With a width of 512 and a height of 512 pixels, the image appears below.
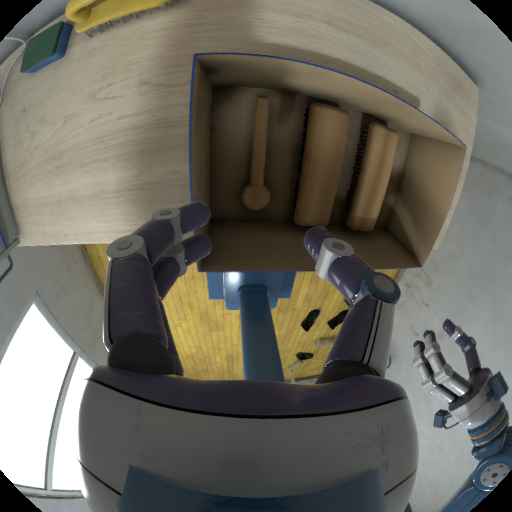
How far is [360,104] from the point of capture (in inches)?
6.61

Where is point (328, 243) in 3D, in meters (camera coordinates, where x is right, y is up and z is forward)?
(0.040, 0.007, 0.105)

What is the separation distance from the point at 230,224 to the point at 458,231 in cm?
164.3

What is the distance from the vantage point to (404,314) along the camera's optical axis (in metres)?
1.475

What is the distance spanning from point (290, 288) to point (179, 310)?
3.129ft

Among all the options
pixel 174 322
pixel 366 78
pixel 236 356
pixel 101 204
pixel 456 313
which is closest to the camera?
pixel 366 78

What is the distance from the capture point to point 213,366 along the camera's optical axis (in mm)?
2246

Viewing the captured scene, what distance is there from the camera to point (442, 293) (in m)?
1.065

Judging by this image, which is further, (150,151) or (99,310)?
(99,310)

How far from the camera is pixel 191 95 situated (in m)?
0.103

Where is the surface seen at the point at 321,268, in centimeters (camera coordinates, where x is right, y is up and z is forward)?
(3.6, -0.7, 10.7)

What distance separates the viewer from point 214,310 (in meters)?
1.594

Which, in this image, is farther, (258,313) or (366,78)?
(258,313)

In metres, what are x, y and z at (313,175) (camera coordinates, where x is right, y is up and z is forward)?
(0.068, 0.095, 0.219)

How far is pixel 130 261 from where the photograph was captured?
62 mm

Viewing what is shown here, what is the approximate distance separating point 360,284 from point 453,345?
1.752 meters

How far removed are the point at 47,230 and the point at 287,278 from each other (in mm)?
1133

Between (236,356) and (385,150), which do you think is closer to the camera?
(385,150)

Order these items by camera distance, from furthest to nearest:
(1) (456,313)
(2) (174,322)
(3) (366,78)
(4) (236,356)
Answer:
(4) (236,356) → (2) (174,322) → (1) (456,313) → (3) (366,78)

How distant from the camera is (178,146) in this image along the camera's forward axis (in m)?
0.218

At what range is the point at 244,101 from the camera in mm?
191

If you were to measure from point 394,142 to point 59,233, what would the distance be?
0.576 meters

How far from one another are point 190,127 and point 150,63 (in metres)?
0.175
